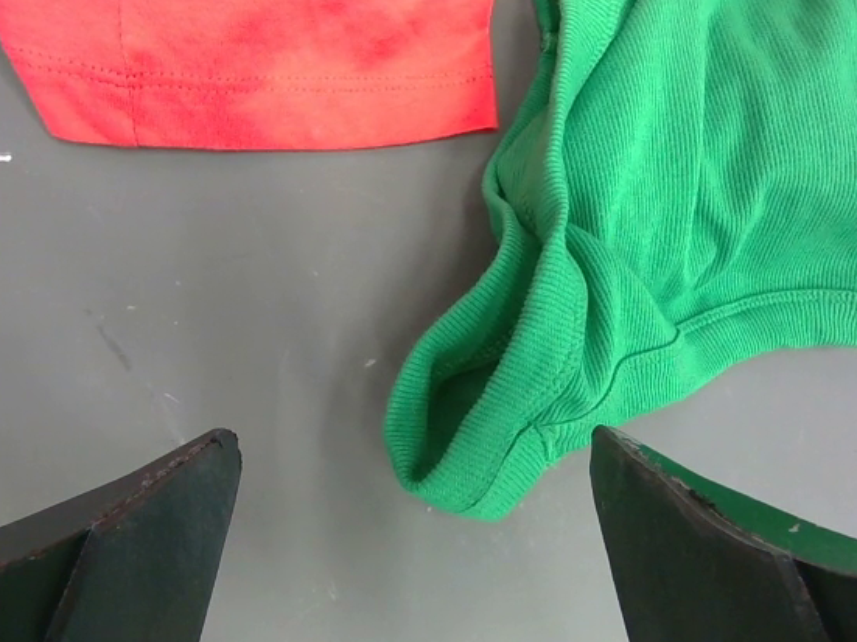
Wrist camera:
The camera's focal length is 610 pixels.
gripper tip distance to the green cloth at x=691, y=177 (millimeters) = 131
